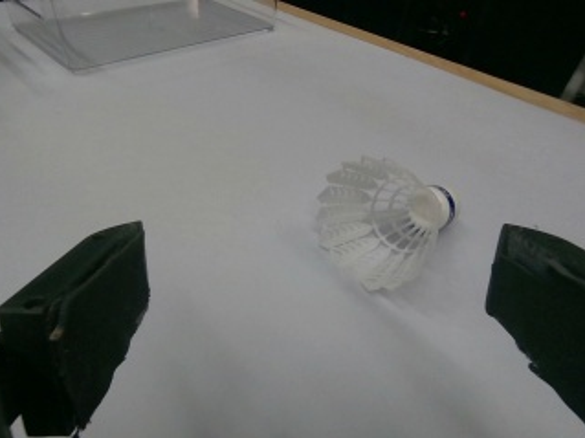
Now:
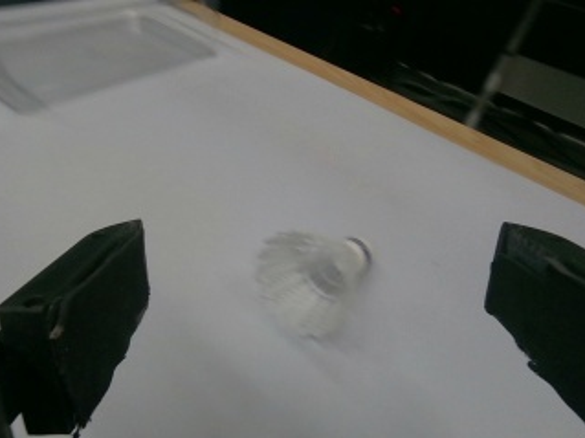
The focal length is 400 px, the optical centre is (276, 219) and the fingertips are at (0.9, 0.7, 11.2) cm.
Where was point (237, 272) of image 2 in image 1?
[294, 221]
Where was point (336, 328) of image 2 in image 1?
[411, 283]
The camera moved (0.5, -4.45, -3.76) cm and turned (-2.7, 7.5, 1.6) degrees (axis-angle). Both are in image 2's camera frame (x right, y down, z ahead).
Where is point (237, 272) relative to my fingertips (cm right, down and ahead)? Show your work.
In image 1: (294, 221)
Lens distortion: small
Corrected for the turn = (294, 221) rotated by (2.7, -7.5, -1.6) degrees = (241, 202)
Disparity in y = 202 - 272 = -70 px
Pixels from centre = 202 - 219 = -17 px
Depth = (focal length * move down - pixels from centre * move ahead) / disparity = (400 * (-4.45) - (-17) * (-3.76)) / (-70) = (-1780 - 63.92) / (-70) = -1843.92 / (-70) = 26.3 cm
Right of the camera = (x - centre x) * depth / focal length = (237 - 276) * 26.3 / 400 = -2.6 cm
Down from the camera = (y - centre y) * depth / focal length = (272 - 219) * 26.3 / 400 = 3.5 cm
From the fingertips = (right, down, depth) - fingertips = (-2.6, 3.5, 26.3) - (0.9, 0.7, 11.2) = (-3.5, 2.8, 15.1) cm
Between the fingers? no
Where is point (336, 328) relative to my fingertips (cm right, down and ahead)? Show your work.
In image 1: (411, 283)
Lens distortion: small
Corrected for the turn = (411, 283) rotated by (2.7, -7.5, -1.6) degrees = (356, 259)
Disparity in y = 259 - 328 = -69 px
Pixels from centre = 259 - 219 = 40 px
Depth = (focal length * move down - pixels from centre * move ahead) / disparity = (400 * (-4.45) - 40 * (-3.76)) / (-69) = (-1780 - (-150.4)) / (-69) = -1629.6 / (-69) = 23.6 cm
Right of the camera = (x - centre x) * depth / focal length = (336 - 276) * 23.6 / 400 = 3.5 cm
Down from the camera = (y - centre y) * depth / focal length = (328 - 219) * 23.6 / 400 = 6.4 cm
From the fingertips = (right, down, depth) - fingertips = (3.5, 6.4, 23.6) - (0.9, 0.7, 11.2) = (2.6, 5.7, 12.4) cm
Between the fingers? no
